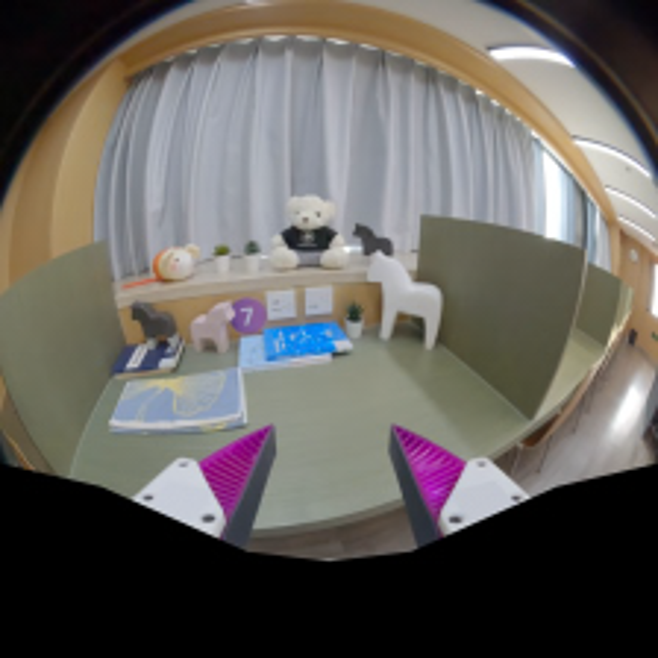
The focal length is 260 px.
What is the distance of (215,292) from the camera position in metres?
0.714

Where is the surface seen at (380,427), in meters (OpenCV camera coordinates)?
(0.100, 0.195, 0.474)

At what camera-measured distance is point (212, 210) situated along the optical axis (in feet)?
3.401

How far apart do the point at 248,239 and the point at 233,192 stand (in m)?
0.247

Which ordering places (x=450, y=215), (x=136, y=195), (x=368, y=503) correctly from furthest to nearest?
1. (x=450, y=215)
2. (x=136, y=195)
3. (x=368, y=503)

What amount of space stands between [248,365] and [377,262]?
47.1 centimetres

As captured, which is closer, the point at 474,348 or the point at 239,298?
the point at 474,348

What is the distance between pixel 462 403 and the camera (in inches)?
20.39

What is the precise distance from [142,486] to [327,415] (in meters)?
0.407

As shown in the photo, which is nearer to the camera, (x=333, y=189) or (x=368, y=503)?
(x=368, y=503)

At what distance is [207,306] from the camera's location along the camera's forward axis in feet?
2.371

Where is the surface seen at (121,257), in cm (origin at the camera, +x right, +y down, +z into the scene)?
(-104.1, -35.7, 92.4)

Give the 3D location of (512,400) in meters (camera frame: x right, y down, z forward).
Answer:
(0.444, 0.177, 0.487)

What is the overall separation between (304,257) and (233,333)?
33.4cm

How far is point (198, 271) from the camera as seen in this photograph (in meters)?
0.851

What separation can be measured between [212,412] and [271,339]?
0.313 m

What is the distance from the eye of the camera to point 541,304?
0.389 m

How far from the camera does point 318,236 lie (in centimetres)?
79.9

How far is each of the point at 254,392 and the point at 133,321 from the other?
50.9 centimetres

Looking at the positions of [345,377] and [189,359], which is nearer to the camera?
[345,377]

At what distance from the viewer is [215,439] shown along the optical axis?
427 mm

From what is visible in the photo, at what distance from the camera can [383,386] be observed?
594 mm

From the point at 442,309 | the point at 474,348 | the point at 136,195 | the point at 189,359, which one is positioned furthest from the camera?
the point at 136,195
